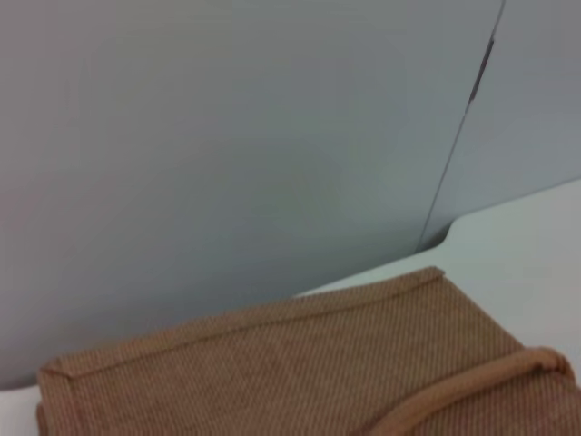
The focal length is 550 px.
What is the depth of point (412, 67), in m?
0.346
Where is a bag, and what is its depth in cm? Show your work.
Location: (300, 363)
Endpoints: (86, 351), (556, 351)
Size in the image = 556 - 86 = 470 px
Real size ~ 25.1 cm
Distance = focal length * real size / size in the image = 550 * 25.1 / 470 = 29.4 cm
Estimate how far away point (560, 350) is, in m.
0.358
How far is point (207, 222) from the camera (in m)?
0.324
